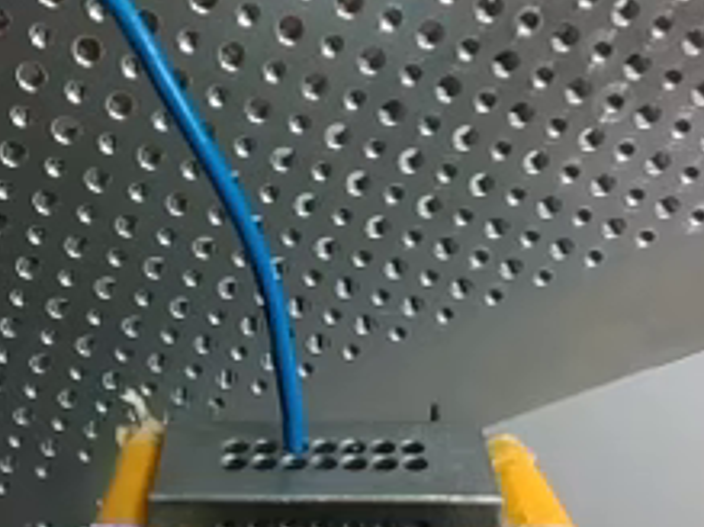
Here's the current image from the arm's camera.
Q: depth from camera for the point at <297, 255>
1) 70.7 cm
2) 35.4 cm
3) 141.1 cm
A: 2
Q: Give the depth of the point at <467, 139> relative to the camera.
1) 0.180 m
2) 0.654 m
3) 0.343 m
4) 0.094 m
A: 3
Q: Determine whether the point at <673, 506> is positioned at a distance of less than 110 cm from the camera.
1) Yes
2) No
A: 1
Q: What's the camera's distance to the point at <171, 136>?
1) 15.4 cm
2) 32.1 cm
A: 2
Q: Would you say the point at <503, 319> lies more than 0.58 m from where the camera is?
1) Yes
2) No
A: 2
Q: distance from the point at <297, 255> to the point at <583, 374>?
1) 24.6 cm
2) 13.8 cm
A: 2
